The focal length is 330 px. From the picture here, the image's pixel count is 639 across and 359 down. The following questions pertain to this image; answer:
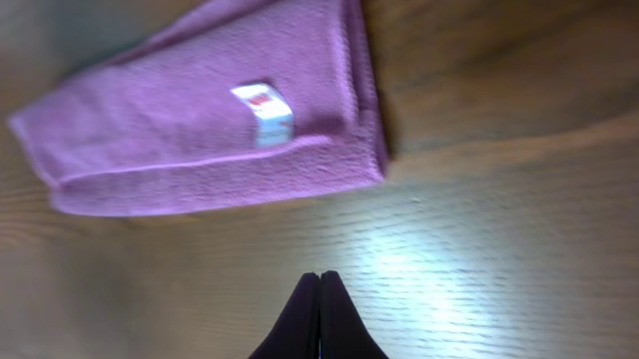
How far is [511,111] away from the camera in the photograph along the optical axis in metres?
0.131

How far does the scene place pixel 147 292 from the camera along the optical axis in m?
0.305

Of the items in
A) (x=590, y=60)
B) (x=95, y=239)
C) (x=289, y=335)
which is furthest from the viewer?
(x=95, y=239)

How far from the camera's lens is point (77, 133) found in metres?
0.239

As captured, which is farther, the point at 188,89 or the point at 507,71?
the point at 188,89

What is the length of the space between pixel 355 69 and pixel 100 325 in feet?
1.376

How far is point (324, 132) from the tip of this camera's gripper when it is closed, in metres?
0.085

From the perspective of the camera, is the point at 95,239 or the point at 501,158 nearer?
the point at 501,158

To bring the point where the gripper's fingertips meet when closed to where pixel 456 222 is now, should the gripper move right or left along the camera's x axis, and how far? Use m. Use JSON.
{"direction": "right", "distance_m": 0.067}

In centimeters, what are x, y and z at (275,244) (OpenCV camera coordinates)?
(-2.7, 4.3, 21.1)

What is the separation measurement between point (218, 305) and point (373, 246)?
15.1 cm

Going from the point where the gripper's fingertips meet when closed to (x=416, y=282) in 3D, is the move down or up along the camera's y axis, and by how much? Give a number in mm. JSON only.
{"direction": "down", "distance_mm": 21}

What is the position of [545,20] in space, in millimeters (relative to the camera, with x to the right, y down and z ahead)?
(84, -58, 118)

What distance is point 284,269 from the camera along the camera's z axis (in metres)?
0.213

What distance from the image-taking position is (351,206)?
17.7 centimetres

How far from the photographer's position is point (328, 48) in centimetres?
14.8

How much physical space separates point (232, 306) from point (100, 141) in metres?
0.157

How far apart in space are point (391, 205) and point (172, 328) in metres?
0.254

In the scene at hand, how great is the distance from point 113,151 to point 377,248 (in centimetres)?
19.6

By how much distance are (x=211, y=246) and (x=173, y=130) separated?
91 millimetres

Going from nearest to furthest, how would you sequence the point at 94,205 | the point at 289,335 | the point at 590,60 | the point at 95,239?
the point at 289,335 → the point at 590,60 → the point at 94,205 → the point at 95,239

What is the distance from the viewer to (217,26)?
0.182 meters

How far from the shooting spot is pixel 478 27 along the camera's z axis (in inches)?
5.04

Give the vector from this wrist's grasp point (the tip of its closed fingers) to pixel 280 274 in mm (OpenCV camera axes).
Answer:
(-24, 30, 122)

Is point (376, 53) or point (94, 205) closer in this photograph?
point (376, 53)

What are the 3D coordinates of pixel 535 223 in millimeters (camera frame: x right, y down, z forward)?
(94, 20, 138)

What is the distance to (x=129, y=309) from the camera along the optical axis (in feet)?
1.085
